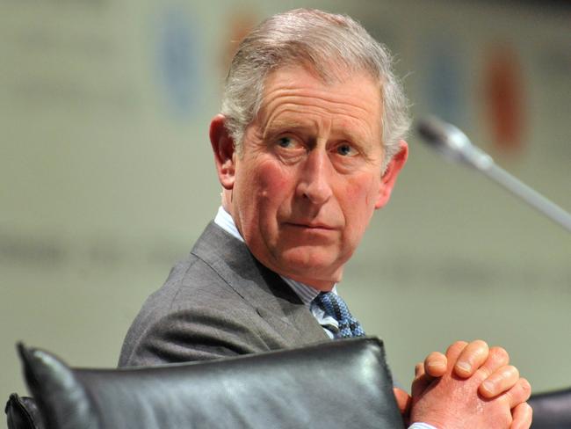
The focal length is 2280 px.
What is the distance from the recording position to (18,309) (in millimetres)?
8703

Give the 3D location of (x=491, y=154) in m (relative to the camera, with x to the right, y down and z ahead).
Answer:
(1.04, -0.30, 11.49)

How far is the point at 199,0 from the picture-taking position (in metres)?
9.73

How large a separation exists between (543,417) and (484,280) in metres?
6.72

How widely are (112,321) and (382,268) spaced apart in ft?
6.53

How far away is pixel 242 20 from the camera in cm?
992

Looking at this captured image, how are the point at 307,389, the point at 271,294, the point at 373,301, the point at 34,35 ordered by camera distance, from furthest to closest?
the point at 373,301 → the point at 34,35 → the point at 271,294 → the point at 307,389

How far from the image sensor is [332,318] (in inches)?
192

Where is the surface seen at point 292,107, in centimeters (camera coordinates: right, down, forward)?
(1, -22, 461)

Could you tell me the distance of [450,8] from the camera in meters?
11.4

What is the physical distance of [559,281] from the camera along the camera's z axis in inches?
462

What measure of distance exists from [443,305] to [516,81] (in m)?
1.41

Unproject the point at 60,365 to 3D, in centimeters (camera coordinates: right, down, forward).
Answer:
(-31, 21, 313)

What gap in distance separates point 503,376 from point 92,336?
4.93 metres

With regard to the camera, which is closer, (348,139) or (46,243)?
(348,139)

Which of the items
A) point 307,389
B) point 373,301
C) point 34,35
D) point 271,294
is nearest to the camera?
point 307,389

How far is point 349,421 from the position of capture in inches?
139

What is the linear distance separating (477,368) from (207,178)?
17.6 ft

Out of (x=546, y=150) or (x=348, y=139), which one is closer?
(x=348, y=139)

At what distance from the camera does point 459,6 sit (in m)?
11.4

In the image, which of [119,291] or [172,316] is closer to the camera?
[172,316]

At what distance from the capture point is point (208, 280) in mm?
4504

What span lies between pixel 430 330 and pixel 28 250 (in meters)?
2.98
